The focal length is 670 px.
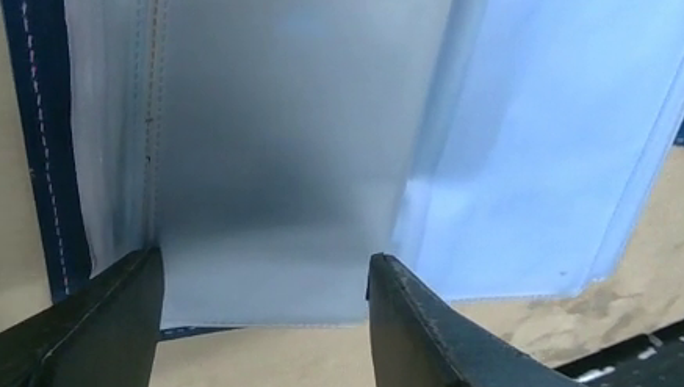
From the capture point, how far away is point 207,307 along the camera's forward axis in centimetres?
15.5

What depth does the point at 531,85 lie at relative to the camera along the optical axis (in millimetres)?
145

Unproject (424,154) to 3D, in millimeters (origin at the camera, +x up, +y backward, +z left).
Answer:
(9, -147, -18)

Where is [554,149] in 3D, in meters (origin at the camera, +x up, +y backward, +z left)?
(0.010, -0.157, -0.048)

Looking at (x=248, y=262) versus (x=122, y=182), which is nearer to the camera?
(x=122, y=182)

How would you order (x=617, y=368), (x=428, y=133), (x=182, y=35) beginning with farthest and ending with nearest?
(x=617, y=368), (x=428, y=133), (x=182, y=35)

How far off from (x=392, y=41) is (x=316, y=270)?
57 mm

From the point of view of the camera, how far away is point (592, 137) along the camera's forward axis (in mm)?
158

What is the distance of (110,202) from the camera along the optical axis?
0.433 ft

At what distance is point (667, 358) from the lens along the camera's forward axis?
263 mm

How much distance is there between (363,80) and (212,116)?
1.18 inches

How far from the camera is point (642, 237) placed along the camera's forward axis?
0.717ft

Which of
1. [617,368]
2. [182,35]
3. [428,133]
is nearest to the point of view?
[182,35]

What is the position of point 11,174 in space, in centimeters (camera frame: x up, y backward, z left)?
(0.4, -12.8, 6.5)

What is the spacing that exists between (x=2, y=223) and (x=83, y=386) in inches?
2.31

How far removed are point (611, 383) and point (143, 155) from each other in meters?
0.21

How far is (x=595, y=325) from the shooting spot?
0.24 m

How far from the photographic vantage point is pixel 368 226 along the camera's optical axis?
153mm

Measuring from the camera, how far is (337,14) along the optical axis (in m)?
0.12

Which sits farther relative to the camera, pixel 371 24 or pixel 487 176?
pixel 487 176

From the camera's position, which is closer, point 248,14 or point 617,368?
point 248,14

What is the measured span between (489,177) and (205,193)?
6.5 cm

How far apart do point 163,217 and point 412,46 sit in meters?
0.06
